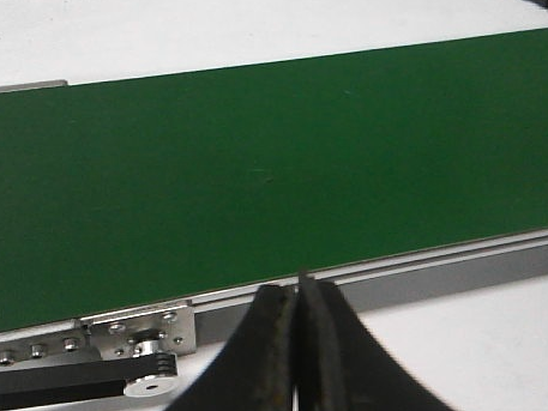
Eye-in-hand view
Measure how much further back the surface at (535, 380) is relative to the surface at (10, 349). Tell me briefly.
My estimate is 6.9 cm.
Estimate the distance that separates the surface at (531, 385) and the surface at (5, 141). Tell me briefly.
My estimate is 33.3 cm.
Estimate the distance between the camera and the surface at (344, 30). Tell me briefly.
Somewhere near 50.2 cm.
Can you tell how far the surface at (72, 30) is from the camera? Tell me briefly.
The surface at (72, 30) sits about 48.3 cm away.
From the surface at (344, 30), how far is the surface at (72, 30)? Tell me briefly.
Roughly 22.6 cm in a straight line.
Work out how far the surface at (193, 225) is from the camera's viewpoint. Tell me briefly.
31.3 cm.
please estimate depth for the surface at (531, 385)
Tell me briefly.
About 34.6 cm.
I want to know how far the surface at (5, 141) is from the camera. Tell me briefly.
Close to 33.5 cm.
